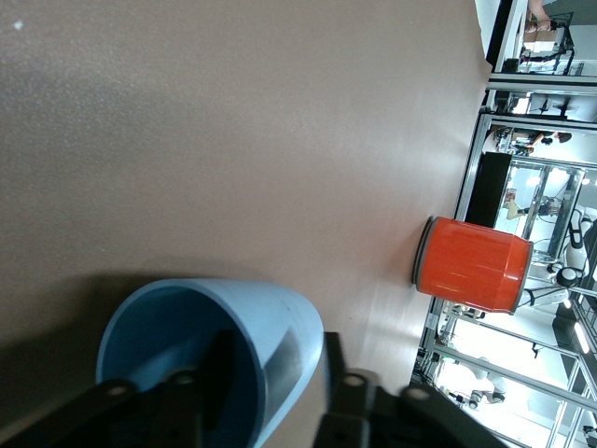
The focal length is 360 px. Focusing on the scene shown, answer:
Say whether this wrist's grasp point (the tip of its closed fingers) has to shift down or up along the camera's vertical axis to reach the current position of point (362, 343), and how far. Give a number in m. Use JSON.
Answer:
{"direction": "down", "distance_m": 0.116}

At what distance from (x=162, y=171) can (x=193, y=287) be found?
57 millimetres

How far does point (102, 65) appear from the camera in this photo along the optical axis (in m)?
0.125

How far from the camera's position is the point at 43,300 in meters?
0.126

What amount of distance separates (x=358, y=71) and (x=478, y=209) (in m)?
1.652

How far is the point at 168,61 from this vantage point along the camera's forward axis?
0.147 meters

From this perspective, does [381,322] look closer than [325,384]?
No

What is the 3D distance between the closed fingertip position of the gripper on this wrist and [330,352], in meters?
0.035

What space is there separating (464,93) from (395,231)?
47.5 centimetres

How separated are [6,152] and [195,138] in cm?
7.6

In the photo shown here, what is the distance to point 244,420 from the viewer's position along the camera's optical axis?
146 mm

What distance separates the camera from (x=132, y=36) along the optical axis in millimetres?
132

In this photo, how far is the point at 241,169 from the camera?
0.204m

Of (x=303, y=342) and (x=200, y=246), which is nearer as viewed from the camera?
(x=303, y=342)

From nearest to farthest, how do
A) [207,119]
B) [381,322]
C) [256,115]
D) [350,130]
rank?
[207,119] → [256,115] → [350,130] → [381,322]

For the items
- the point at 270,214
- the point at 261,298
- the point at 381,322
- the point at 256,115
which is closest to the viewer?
the point at 261,298

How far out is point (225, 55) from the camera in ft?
0.569

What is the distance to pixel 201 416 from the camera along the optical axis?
101 millimetres

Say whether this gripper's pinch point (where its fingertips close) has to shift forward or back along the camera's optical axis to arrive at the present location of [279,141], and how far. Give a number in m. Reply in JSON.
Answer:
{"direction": "forward", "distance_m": 0.066}

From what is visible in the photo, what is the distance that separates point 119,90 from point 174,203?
54mm

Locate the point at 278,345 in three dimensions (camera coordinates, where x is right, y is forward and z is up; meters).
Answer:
(-0.009, 0.137, -0.045)

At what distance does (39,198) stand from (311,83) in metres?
0.182

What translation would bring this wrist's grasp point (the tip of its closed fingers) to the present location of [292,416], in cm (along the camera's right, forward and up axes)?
(0.1, 19.8, -12.8)

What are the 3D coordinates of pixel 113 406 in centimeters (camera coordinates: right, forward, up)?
(-5.3, 10.2, -5.1)

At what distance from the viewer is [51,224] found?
0.402ft

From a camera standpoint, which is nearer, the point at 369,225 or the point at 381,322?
the point at 369,225

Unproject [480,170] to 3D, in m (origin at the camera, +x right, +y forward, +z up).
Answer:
(0.853, 1.710, 0.274)
